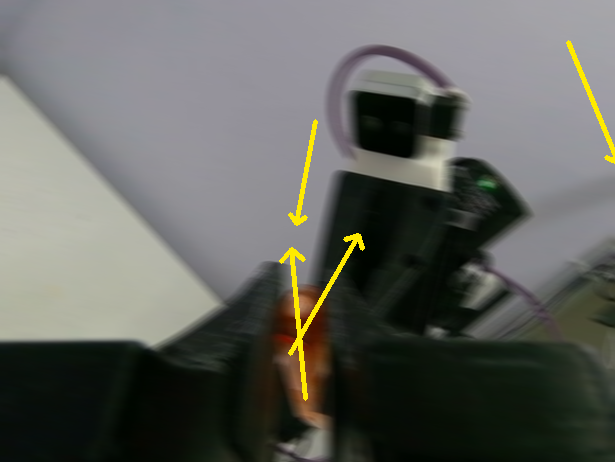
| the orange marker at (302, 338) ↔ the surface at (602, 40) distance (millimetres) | 743 |
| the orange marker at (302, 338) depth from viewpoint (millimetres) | 125 |
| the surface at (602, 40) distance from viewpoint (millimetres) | 616 |
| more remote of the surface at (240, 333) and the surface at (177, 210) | surface at (177, 210) |
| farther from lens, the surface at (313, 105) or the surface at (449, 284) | surface at (313, 105) |
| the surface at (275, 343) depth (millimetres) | 111 |
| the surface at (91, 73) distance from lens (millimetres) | 768 |
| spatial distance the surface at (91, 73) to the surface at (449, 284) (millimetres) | 750 |
